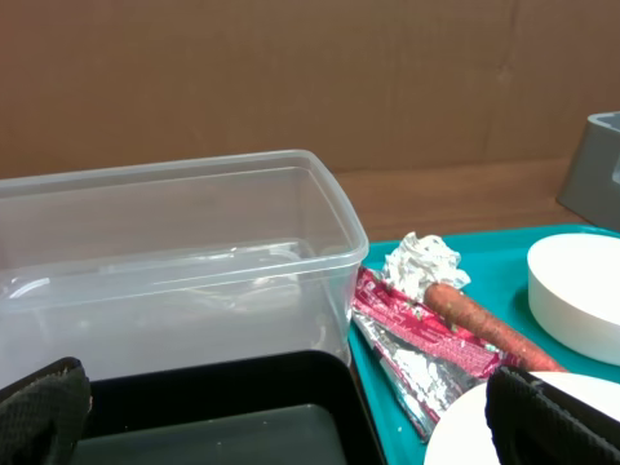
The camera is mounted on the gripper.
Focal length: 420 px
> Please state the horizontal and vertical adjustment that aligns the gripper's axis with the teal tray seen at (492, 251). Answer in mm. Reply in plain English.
In the tool frame, pointing the fingers straight at the teal tray seen at (492, 251) calls for a shift of 208 millimetres to the right and 132 millimetres down.
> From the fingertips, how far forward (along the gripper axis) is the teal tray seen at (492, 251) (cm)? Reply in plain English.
Ignoring sideways offset, the teal tray seen at (492, 251) is ahead of the fingertips along the gripper's axis by 31 centimetres.
